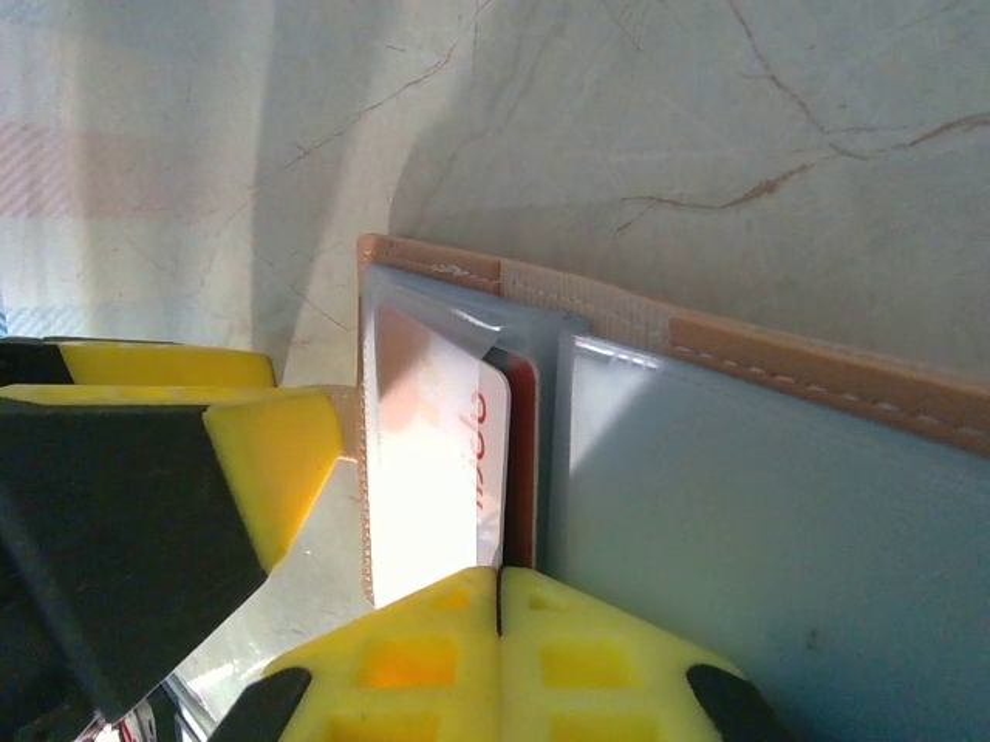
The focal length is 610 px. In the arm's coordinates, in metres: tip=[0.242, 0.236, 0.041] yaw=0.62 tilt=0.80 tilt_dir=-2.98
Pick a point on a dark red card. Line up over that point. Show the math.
Dark red card: pixel (525, 466)
Where the gripper would land: (610, 539)
Offset right in the picture ≈ 0.001 m
Offset up in the picture ≈ 0.020 m
Picture right, in the arm's axes = (cos(yaw), sin(yaw)) = (cos(0.62), sin(0.62)) = (0.814, 0.581)
Picture up, in the arm's axes = (-sin(yaw), cos(yaw)) = (-0.581, 0.814)
Move = offset right × picture right + offset up × picture up = 0.001 × (0.814, 0.581) + 0.020 × (-0.581, 0.814) = (-0.011, 0.017) m
New position = tip + move = (0.242, 0.236) + (-0.011, 0.017) = (0.231, 0.253) m
Length of the move = √((-0.011)² + 0.017²) = 0.02025 m
Lined up before moving (within 0.02 m)? 0.02025 ≥ 0.02, so no
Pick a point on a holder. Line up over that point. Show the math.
Holder: pixel (805, 379)
Where the gripper would land: (610, 539)
Offset right in the picture ≈ 0.036 m
Offset up in the picture ≈ 0.035 m
Picture right, in the arm's axes = (cos(yaw), sin(yaw)) = (cos(0.62), sin(0.62)) = (0.814, 0.581)
Picture up, in the arm's axes = (-sin(yaw), cos(yaw)) = (-0.581, 0.814)
Move = offset right × picture right + offset up × picture up = 0.036 × (0.814, 0.581) + 0.035 × (-0.581, 0.814) = (0.009, 0.049) m
New position = tip + move = (0.242, 0.236) + (0.009, 0.049) = (0.251, 0.285) m
Length of the move = √(0.009² + 0.049²) = 0.050 m
Lined up before moving (within 0.02 m)? 0.050 ≥ 0.02, so no
